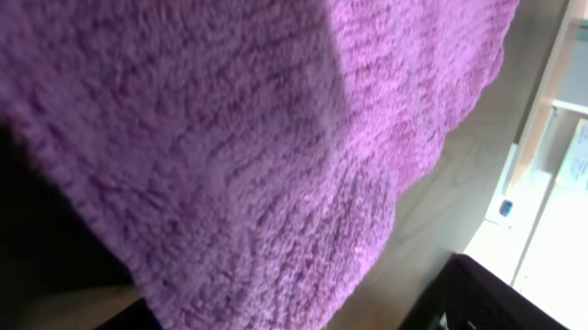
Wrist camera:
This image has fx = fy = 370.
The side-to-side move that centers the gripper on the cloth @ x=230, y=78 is 0.019 m left.
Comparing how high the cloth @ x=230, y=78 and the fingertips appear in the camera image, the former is higher.
